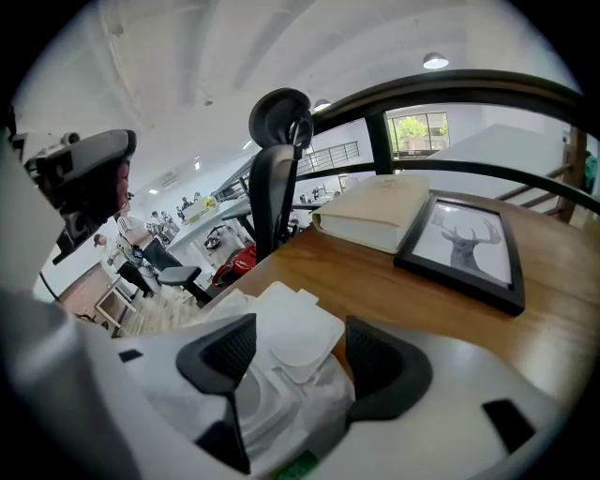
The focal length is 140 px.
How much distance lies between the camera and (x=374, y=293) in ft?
0.443

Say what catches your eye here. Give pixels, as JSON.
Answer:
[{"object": "pack", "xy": [246, 403]}]

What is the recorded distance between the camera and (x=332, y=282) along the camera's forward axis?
0.549ft

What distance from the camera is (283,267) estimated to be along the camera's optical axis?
0.224 meters

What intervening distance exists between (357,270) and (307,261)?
7.7cm

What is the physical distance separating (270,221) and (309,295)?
0.744 feet

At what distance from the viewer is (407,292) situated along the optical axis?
4.72 inches

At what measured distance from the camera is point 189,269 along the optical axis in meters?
0.424

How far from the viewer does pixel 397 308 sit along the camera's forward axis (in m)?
0.113

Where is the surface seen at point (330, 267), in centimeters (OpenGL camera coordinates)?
(4.0, -3.2, -18.8)

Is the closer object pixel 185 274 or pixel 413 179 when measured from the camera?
pixel 413 179

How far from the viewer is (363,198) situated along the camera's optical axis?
0.224m

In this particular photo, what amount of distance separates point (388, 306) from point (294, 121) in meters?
0.473

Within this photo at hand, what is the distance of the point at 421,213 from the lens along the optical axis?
0.626 ft

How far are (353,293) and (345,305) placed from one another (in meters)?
0.016

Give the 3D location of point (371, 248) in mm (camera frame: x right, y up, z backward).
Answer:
(100, -7, -188)

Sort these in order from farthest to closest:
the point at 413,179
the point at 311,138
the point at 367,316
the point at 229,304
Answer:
the point at 311,138
the point at 413,179
the point at 229,304
the point at 367,316

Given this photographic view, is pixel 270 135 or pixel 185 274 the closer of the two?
pixel 270 135
